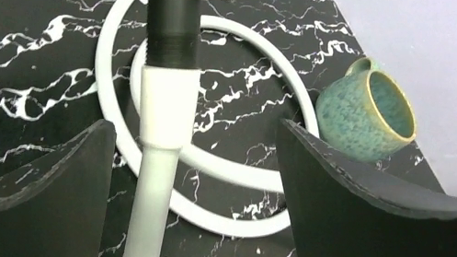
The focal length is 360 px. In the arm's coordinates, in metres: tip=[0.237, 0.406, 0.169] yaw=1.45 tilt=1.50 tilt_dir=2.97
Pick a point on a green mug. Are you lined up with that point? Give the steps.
Green mug: pixel (364, 111)
Where the gripper would land, going straight down: (79, 211)
Error right in the image ≈ 0.270 m
Error up in the image ≈ 0.126 m
Image right, in the arm's axes = (cos(yaw), sin(yaw)) = (cos(1.45), sin(1.45)) = (0.121, 0.993)
Image up, in the arm's axes = (-sin(yaw), cos(yaw)) = (-0.993, 0.121)
Move = error right · image right + error up · image up = 0.270 · (0.121, 0.993) + 0.126 · (-0.993, 0.121) = (-0.092, 0.283) m
Goal = tip + move = (0.237, 0.406) + (-0.092, 0.283) = (0.145, 0.689) m
Distance to move = √((-0.092)² + 0.283²) = 0.298 m
Lined up (within 0.02 m)? 0.298 ≥ 0.02, so no
